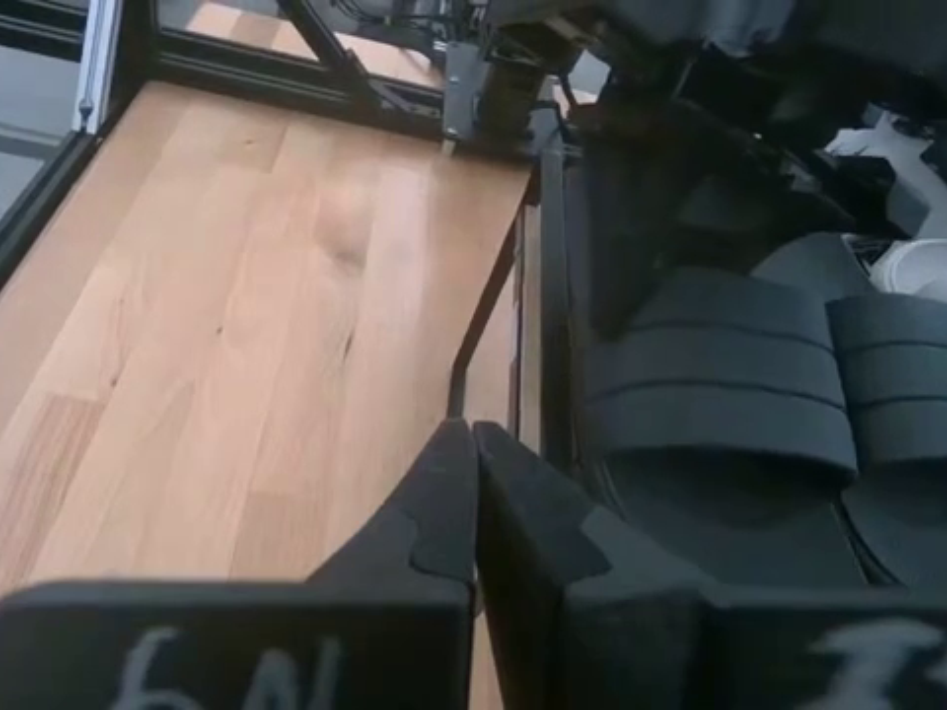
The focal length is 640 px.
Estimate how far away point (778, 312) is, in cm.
22.5
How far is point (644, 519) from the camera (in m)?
0.21
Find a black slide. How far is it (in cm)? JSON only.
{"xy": [719, 434], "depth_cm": 20.3}
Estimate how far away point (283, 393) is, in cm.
41.0
